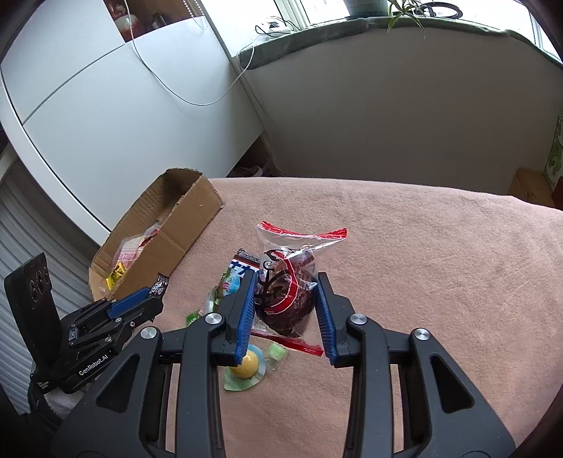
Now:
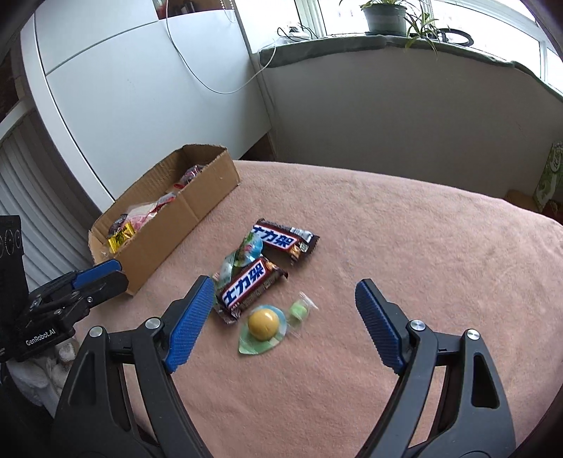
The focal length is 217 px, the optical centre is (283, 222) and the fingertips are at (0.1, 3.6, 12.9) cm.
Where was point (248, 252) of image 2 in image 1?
[226, 291]
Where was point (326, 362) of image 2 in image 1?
[304, 402]
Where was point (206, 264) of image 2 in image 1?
[193, 298]
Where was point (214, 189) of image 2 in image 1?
[195, 218]
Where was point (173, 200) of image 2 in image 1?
[157, 234]
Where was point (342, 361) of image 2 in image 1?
[320, 402]
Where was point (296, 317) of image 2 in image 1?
[274, 358]
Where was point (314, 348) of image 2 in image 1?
[293, 388]
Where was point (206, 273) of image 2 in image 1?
[193, 308]
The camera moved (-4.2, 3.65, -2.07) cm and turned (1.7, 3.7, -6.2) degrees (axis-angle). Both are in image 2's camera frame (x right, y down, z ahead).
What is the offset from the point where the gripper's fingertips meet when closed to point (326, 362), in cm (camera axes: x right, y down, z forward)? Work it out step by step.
Match in image 1: (304, 402)
Lens distortion: too large to triangulate
Depth by eye ≈ 14.6 cm
Right of the camera ≈ 3.5 cm
Down from the camera ≈ 11.2 cm
From the fingertips = (right, down, depth) - fingertips = (3.5, 11.2, 14.6) - (0.1, 3.6, 12.9) = (3.4, 7.6, 1.7) cm
Between the fingers? no
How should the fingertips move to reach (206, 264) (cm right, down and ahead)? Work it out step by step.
Match in image 1: (193, 298)
Lens distortion: too large to triangulate
Depth by eye ≈ 24.8 cm
Right of the camera ≈ -9.3 cm
Down from the camera ≈ 5.0 cm
From the fingertips = (right, down, depth) - fingertips = (-9.3, 5.0, 24.8) - (0.1, 3.6, 12.9) = (-9.4, 1.4, 11.9) cm
Between the fingers? no
